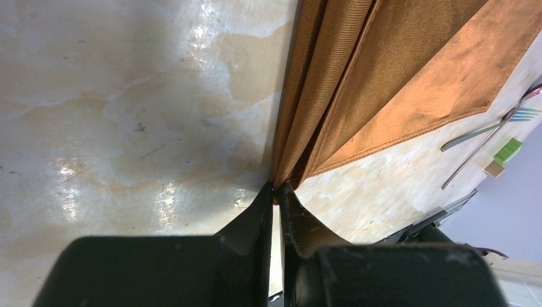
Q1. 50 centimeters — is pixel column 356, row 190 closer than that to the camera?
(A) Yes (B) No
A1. A

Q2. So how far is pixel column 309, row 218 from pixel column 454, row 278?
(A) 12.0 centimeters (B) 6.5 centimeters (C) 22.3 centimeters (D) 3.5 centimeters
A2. B

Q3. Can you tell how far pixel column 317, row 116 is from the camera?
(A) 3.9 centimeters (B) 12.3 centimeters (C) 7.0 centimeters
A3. B

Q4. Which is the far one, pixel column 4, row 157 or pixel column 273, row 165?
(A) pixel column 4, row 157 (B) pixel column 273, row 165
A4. B

